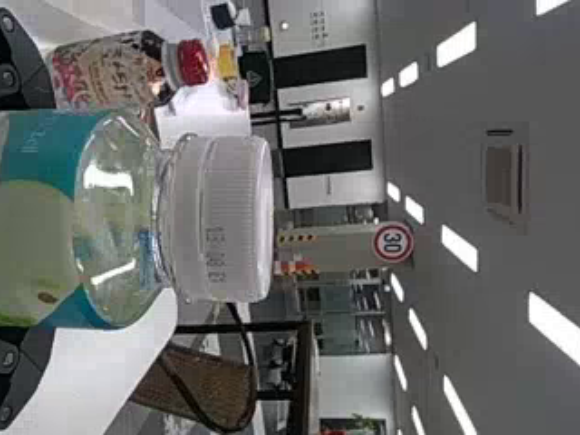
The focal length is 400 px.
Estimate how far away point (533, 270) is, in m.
3.13
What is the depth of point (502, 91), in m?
3.35
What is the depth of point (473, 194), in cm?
414.5
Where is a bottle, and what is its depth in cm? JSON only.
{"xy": [127, 69], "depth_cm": 32.0}
